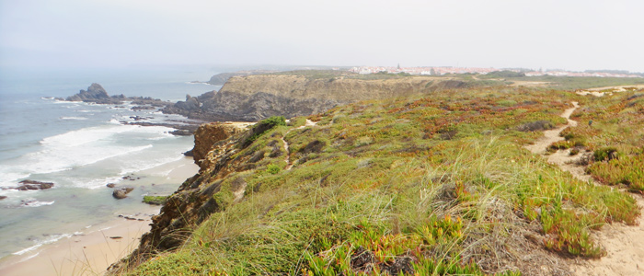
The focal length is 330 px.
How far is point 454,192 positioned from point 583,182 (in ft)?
9.38

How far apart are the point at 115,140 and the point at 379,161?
5888 cm

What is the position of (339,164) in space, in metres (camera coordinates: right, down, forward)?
(0.62, 0.90, 11.54)

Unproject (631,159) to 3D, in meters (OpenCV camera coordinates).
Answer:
(6.42, 0.45, 6.95)

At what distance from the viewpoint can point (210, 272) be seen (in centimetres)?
390

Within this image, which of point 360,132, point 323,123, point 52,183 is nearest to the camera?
point 360,132

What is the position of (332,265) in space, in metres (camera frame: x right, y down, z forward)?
(0.12, 1.42, 3.74)

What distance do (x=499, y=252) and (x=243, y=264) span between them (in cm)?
287

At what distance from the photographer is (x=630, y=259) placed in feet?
12.7

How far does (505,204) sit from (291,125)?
23.6 meters

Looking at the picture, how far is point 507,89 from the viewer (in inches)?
1227

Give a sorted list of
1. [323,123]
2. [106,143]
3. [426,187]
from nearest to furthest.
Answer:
1. [426,187]
2. [323,123]
3. [106,143]

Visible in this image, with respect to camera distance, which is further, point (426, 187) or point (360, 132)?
point (360, 132)

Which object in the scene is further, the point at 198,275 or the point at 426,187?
the point at 426,187

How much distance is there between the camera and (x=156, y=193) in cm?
3347

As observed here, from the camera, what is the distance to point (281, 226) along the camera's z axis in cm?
454

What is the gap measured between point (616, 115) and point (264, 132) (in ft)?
67.9

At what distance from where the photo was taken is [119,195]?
32.0 m

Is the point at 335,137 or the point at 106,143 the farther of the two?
the point at 106,143

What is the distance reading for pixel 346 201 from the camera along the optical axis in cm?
486

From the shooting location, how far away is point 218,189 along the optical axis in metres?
12.2

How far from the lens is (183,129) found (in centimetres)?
6794

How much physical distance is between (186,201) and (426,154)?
9.33 metres
